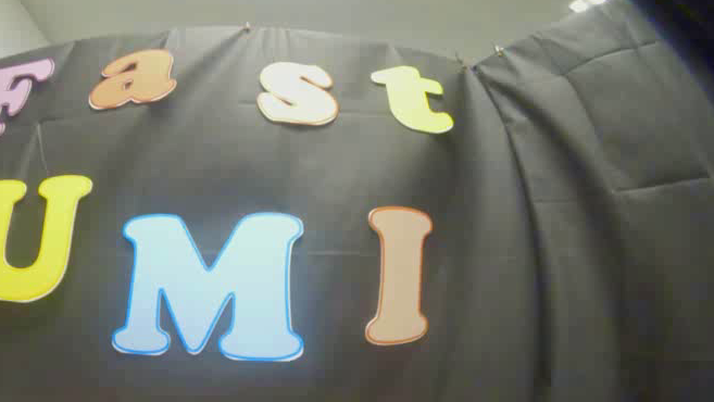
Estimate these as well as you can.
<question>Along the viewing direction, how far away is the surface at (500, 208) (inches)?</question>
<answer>That's 35.3 in.</answer>
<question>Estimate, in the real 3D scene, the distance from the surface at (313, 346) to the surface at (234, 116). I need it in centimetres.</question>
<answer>The distance is about 63.2 cm.</answer>
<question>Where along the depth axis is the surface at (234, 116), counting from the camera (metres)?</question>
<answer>0.814 m.</answer>
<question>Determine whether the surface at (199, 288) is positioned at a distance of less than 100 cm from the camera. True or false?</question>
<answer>True.</answer>
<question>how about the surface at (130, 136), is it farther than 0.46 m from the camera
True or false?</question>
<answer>True.</answer>
